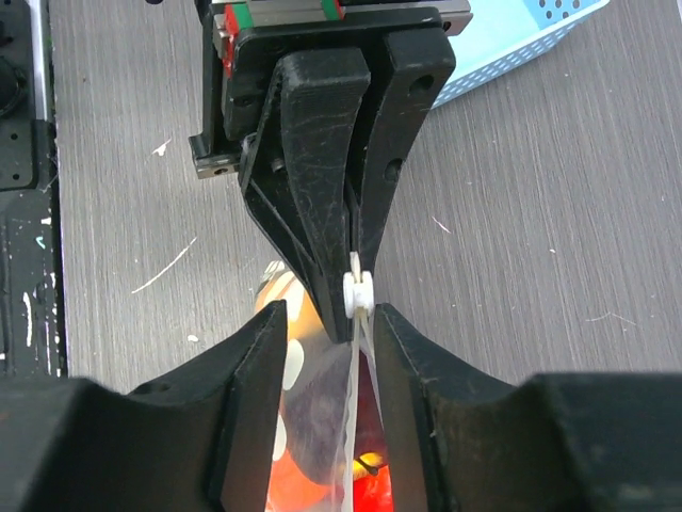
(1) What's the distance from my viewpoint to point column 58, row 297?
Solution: I'd say 0.392 m.
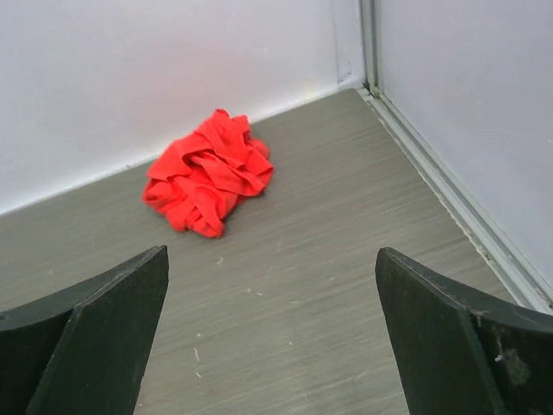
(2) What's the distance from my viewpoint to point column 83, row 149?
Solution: I'd say 0.725 m.
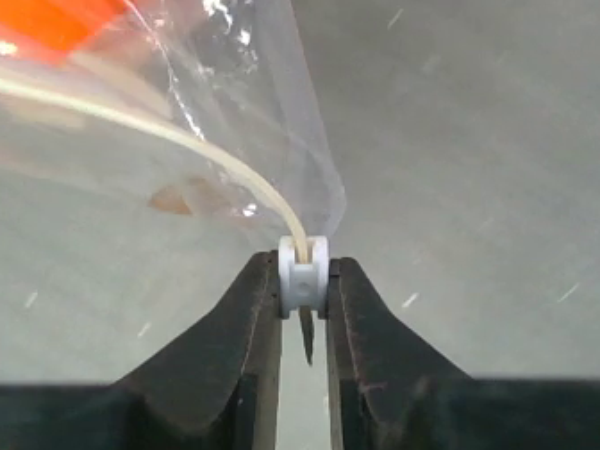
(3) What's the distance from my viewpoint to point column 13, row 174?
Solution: I'd say 0.264 m.
